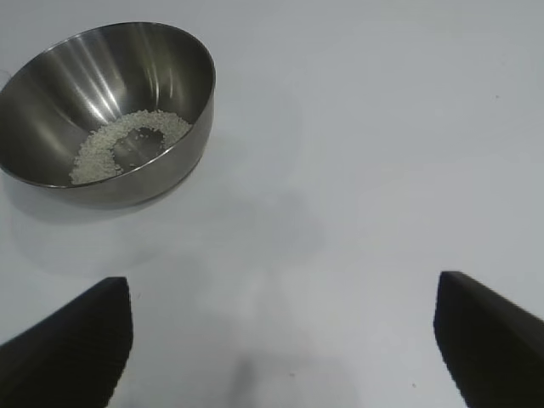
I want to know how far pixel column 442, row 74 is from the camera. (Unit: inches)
20.4 in.
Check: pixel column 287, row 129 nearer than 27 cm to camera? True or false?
False.
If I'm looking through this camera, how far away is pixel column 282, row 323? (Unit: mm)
342 mm.
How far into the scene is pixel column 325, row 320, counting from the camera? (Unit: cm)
34.3 cm.
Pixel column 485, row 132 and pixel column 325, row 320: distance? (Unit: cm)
26.8 cm.
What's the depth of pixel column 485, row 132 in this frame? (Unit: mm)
457 mm.
